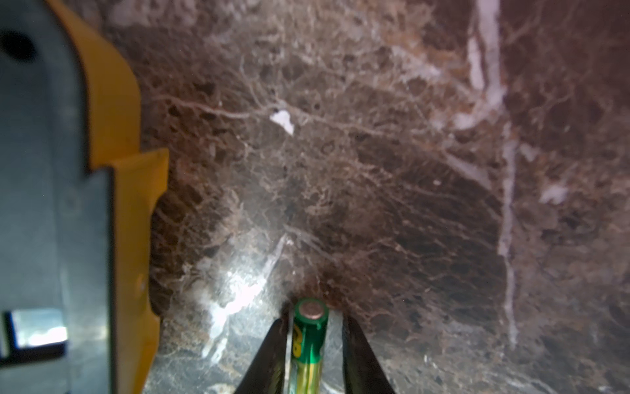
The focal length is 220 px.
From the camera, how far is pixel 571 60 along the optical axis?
0.071 m

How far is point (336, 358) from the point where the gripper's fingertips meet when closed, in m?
0.019

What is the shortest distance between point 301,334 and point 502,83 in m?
0.110

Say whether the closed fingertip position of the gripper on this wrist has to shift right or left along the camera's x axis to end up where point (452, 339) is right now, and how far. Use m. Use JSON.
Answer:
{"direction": "right", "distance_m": 0.060}

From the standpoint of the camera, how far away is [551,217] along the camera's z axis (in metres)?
0.082

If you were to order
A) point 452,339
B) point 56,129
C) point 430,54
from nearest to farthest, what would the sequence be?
point 56,129
point 430,54
point 452,339

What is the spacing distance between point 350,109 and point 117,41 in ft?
0.273

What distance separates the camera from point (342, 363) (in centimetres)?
10.0

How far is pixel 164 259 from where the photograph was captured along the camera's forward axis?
9.3 cm

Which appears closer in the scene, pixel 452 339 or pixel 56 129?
pixel 56 129

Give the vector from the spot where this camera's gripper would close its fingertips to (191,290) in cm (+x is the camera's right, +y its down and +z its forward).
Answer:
(-5.3, -1.5, 0.0)

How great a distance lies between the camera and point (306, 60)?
75 mm

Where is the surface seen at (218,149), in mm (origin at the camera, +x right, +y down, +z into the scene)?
(-35, -18, 82)

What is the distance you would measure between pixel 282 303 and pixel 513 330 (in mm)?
98

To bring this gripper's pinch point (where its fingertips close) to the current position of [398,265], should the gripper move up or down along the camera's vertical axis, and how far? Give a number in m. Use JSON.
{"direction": "up", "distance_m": 0.027}

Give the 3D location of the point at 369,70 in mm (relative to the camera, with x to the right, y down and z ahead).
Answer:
(20, -41, 74)

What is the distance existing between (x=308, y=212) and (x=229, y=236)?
0.033 m

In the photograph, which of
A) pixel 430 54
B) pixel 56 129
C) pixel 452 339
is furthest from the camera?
pixel 452 339

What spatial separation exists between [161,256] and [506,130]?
0.457ft

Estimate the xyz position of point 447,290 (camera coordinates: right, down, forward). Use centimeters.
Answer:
(5.5, 3.4, 9.0)

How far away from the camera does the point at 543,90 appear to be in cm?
7.3

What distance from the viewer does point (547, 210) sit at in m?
0.082

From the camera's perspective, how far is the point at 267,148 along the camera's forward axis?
0.081 m

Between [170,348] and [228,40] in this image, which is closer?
[228,40]

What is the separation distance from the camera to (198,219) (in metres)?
0.088

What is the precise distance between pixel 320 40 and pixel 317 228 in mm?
61
